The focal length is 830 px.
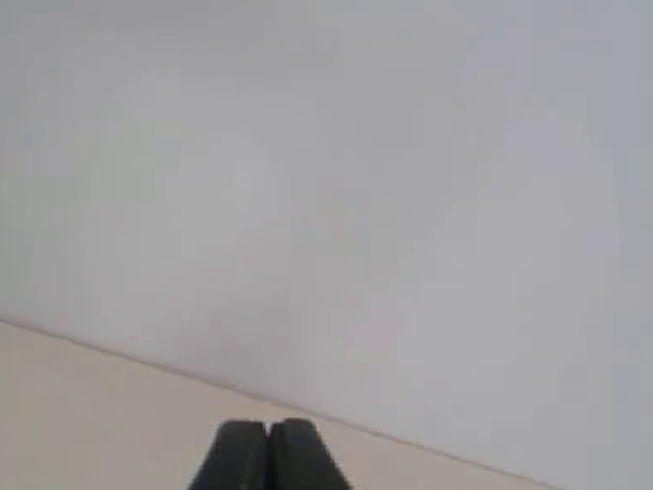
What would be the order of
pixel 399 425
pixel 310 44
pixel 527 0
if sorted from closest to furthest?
pixel 527 0
pixel 310 44
pixel 399 425

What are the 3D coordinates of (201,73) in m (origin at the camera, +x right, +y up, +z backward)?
(-0.081, 0.111, -0.532)

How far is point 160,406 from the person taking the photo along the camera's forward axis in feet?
2.088

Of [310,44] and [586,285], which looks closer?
[310,44]

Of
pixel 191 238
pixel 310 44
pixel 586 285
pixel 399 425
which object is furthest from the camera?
pixel 399 425

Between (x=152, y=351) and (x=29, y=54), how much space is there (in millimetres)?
251

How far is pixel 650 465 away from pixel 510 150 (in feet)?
0.868

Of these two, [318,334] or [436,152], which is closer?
[436,152]

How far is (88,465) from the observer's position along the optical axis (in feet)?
1.869

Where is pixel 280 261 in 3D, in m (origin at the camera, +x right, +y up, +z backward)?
(-0.033, -0.012, -0.595)

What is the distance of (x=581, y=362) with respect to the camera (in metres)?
0.582

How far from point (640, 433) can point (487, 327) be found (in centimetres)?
13.1

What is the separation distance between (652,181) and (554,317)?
0.113 m

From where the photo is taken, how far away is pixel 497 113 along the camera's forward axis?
1.650 feet

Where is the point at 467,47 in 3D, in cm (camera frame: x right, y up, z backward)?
(8.0, 11.3, -48.7)

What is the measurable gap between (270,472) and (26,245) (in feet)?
1.942

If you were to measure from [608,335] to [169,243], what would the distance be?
0.310m

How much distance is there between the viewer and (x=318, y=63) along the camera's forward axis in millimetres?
512

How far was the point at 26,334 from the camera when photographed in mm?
678

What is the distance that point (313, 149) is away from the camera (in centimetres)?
54.2

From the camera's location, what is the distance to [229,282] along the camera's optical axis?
61.3 cm

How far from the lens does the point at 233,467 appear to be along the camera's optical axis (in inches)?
3.84

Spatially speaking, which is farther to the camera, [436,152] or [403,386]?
[403,386]
